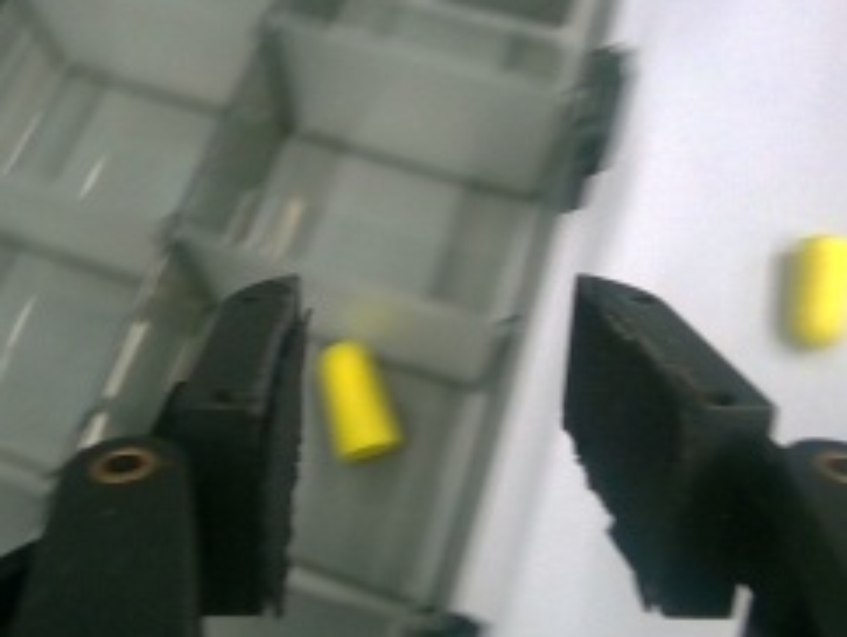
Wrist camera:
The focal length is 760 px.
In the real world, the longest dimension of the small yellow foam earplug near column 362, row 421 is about 24 mm.
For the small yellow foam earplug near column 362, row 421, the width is 12 mm.
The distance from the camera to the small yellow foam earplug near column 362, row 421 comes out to 149 mm.
